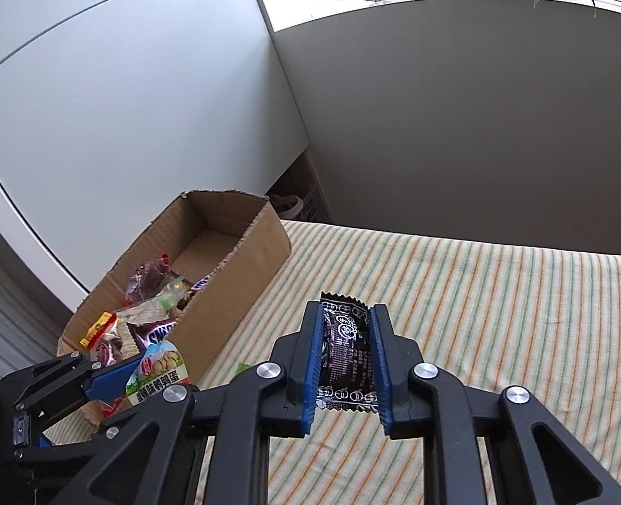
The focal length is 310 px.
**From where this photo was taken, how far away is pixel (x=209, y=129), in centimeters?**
around 50.9cm

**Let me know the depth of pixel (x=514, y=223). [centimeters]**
around 61.3cm

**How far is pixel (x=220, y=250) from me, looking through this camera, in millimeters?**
around 345mm

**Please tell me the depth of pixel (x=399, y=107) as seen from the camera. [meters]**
around 0.564m

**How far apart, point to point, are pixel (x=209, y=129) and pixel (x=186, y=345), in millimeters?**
around 428mm

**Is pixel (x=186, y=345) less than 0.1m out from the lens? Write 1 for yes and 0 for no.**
0

